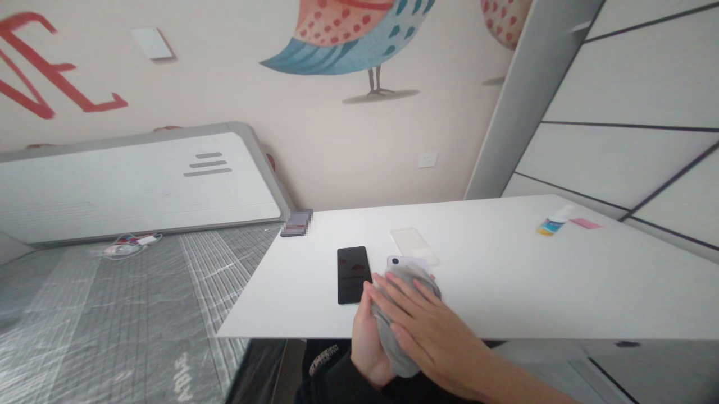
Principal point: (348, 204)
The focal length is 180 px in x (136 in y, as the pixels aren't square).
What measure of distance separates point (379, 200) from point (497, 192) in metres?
0.570

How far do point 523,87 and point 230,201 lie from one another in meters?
1.288

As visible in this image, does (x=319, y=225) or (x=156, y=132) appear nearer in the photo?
(x=319, y=225)

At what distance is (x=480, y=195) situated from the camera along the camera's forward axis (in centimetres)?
95.4

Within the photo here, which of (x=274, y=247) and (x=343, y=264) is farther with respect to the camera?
(x=274, y=247)

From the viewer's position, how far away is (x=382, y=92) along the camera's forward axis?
26.98 inches

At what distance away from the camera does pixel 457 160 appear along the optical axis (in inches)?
35.58

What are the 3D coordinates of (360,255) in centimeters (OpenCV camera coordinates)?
(3.0, 16.3, 43.1)

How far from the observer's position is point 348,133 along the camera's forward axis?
891 mm

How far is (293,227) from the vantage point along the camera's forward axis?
56.8cm

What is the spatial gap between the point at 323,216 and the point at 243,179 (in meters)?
0.426

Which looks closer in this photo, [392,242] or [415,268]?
[415,268]

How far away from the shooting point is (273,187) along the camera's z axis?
2.621ft

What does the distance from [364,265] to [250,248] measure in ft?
1.926

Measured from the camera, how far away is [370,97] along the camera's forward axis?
0.697 meters

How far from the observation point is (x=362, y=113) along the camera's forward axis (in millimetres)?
850

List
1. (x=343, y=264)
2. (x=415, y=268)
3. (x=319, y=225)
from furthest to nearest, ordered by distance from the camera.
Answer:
1. (x=319, y=225)
2. (x=343, y=264)
3. (x=415, y=268)

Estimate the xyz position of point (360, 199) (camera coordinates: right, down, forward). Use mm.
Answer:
(72, -40, 1016)

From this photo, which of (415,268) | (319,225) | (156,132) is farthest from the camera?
(156,132)

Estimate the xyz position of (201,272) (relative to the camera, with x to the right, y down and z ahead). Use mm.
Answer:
(-560, 345, 680)

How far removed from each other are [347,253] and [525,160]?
875 millimetres

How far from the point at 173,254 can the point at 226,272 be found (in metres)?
0.380

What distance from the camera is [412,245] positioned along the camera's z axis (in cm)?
44.9
